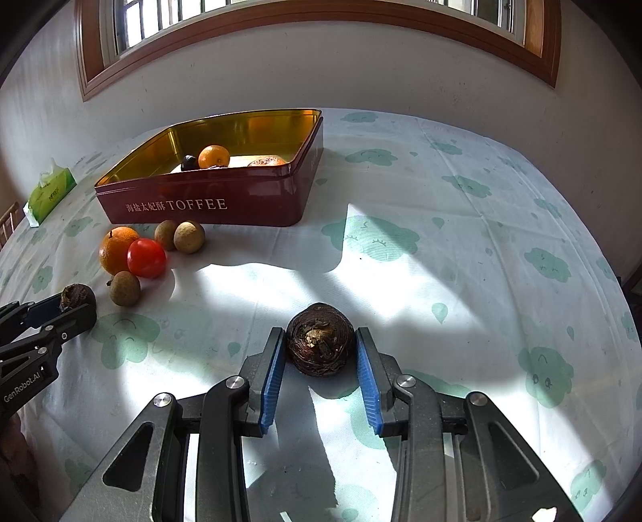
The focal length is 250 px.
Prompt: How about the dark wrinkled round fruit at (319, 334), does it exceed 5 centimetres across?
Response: No

